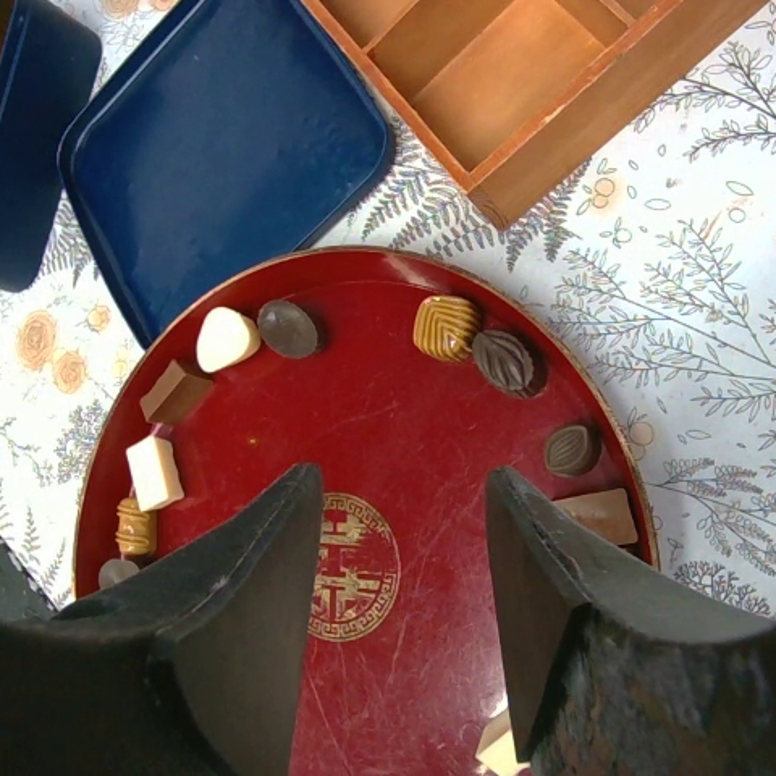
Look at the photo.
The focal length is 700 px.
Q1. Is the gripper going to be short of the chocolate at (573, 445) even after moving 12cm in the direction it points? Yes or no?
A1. no

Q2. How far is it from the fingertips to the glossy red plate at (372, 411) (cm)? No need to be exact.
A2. 19cm

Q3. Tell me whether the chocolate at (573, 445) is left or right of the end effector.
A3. right

